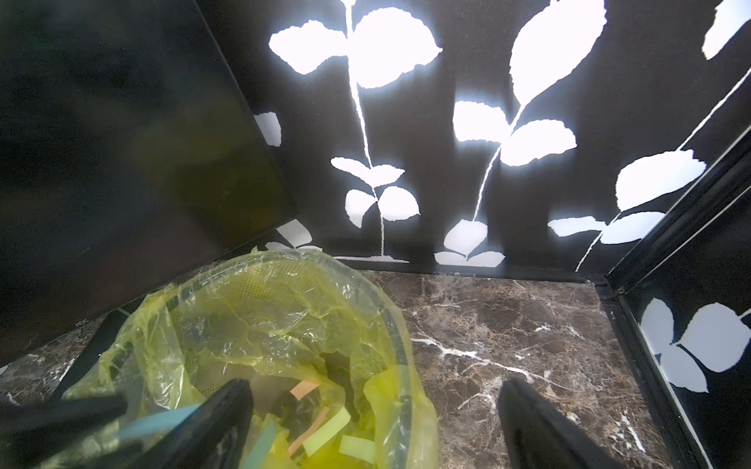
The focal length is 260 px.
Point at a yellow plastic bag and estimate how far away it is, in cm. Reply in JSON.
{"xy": [280, 318], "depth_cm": 31.1}
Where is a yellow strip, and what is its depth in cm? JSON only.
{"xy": [332, 427], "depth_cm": 35.2}
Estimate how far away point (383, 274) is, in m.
0.558
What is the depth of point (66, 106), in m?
0.218
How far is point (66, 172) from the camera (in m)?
0.241
